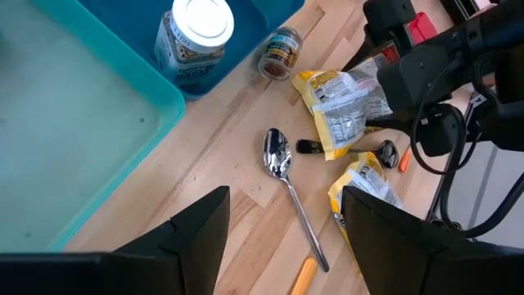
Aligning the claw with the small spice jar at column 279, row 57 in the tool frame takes 0.3 inches to the right and 2.0 inches up.
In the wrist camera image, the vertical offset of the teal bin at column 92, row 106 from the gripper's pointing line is 0.4 inches up.
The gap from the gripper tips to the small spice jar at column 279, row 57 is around 9.1 inches.
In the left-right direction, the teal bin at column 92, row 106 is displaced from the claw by 6.7 inches to the left.
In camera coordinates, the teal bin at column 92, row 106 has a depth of 9.6 inches.
